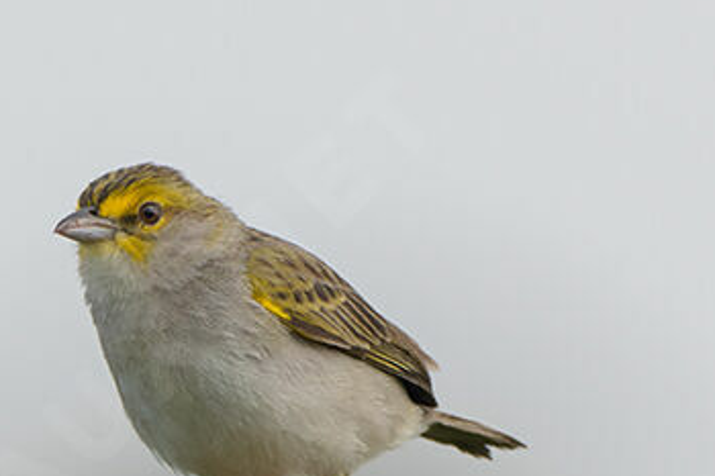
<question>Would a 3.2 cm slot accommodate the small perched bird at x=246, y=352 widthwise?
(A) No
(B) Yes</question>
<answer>(A)</answer>
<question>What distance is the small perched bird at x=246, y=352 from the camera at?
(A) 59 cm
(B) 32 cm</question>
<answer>(A)</answer>
